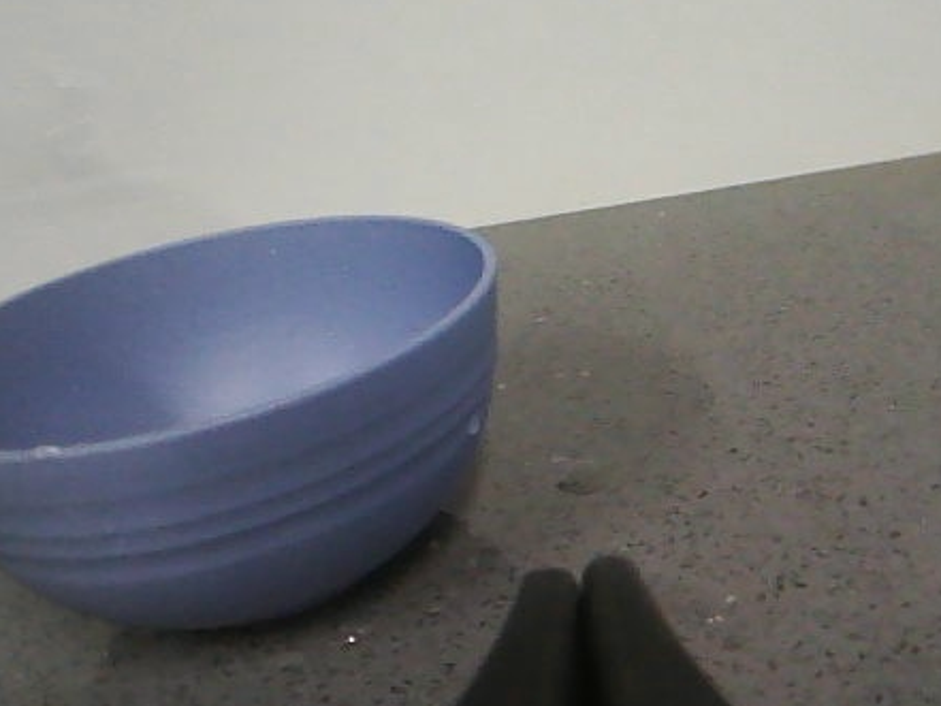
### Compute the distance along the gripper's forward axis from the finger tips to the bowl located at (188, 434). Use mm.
About 85 mm.

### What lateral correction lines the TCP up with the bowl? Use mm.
From here, 75 mm left.

